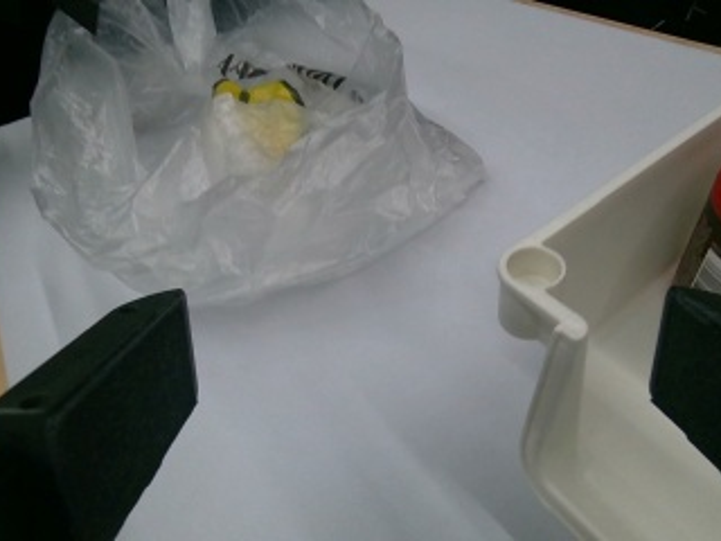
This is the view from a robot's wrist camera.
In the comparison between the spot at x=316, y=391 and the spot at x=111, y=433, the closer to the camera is the spot at x=111, y=433.
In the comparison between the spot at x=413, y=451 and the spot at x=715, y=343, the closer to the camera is the spot at x=715, y=343.
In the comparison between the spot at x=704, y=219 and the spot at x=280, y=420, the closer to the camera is the spot at x=704, y=219.
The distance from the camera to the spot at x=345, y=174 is 21 cm.
